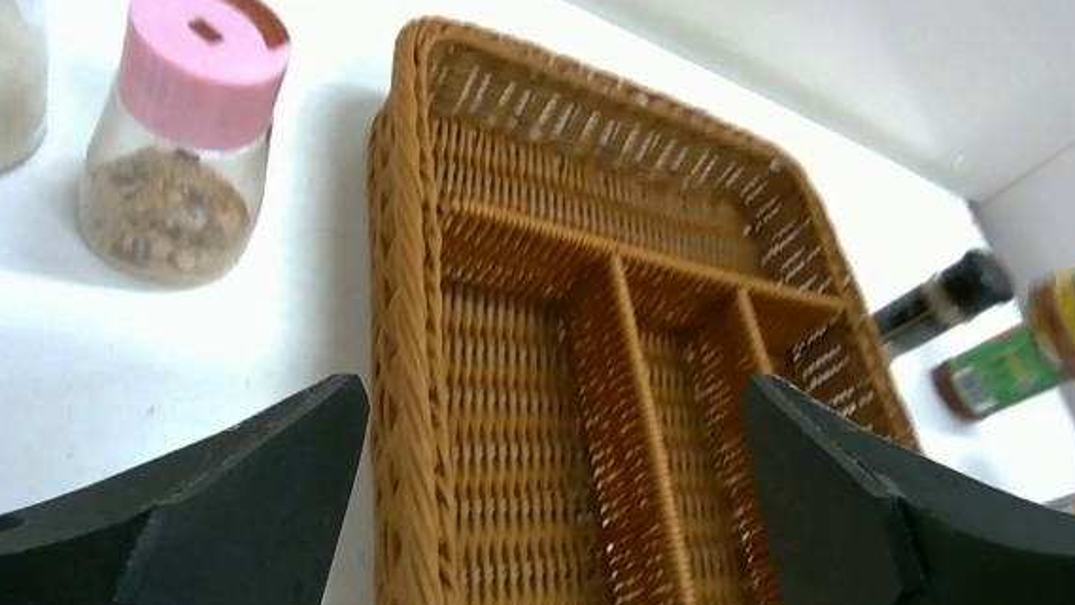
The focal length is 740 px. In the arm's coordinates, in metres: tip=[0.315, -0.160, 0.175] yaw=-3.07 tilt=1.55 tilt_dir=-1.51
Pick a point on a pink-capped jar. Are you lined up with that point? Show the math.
Pink-capped jar: at (187, 129)
Where the gripper would land if lowered straight down: (314, 595)
Offset right in the picture ≈ -0.089 m
Offset up in the picture ≈ 0.105 m
Picture right, in the arm's axes = (cos(yaw), sin(yaw)) = (cos(-3.07), sin(-3.07)) = (-0.997, -0.072)
Picture up, in the arm's axes = (-sin(yaw), cos(yaw)) = (0.072, -0.997)
Move = offset right × picture right + offset up × picture up = -0.089 × (-0.997, -0.072) + 0.105 × (0.072, -0.997) = (0.096, -0.098) m
Goal = tip + move = (0.315, -0.160) + (0.096, -0.098) = (0.411, -0.258) m
Distance to move = √(0.096² + (-0.098)²) = 0.137 m
Lined up (within 0.02 m)? 0.137 ≥ 0.02, so no
